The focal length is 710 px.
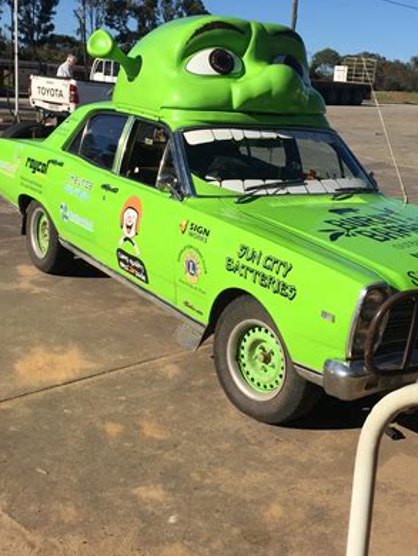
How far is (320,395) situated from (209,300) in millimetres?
860

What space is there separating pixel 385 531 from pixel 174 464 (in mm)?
1082

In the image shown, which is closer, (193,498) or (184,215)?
(193,498)

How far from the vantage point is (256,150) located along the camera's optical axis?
5.03 m

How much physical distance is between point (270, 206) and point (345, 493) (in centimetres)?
186

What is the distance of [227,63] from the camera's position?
5232 mm

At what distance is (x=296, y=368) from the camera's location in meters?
3.65

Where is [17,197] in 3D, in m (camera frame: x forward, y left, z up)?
(6.62, 1.77, 0.75)

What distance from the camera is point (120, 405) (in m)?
4.19

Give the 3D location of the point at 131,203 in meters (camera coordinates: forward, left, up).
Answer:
(4.94, 0.54, 0.52)

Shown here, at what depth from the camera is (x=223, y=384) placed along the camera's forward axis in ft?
13.9

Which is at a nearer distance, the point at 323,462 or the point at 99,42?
the point at 323,462

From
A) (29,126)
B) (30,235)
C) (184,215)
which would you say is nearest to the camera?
(184,215)

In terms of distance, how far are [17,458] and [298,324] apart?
1547 millimetres

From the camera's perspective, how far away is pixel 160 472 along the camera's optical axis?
11.6 ft

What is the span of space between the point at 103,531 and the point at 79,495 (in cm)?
29

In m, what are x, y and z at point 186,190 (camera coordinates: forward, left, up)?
(4.57, 0.15, 0.57)

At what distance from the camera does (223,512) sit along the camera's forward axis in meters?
3.24

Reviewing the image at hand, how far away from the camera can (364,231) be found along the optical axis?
4052mm

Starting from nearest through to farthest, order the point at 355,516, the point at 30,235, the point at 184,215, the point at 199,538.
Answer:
the point at 355,516 → the point at 199,538 → the point at 184,215 → the point at 30,235

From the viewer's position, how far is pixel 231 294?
4.13 metres

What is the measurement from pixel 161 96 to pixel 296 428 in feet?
8.56

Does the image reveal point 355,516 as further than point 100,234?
No
